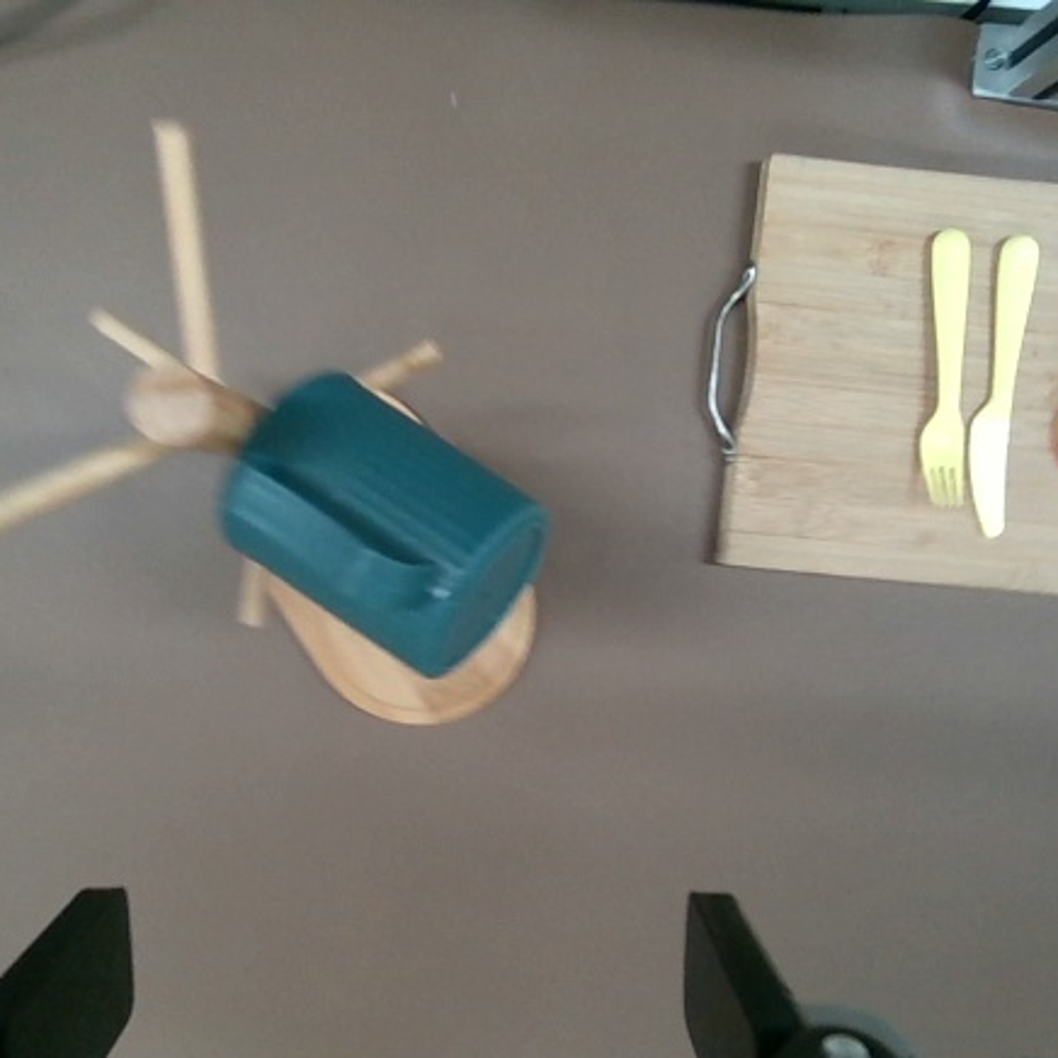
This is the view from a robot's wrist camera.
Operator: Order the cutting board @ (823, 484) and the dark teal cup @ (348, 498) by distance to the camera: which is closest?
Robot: dark teal cup
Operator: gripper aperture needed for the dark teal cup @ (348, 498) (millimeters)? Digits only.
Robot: 73
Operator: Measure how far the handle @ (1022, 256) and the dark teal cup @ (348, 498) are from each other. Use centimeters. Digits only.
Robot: 45.8
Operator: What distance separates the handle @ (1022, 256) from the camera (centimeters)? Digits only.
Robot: 53.9
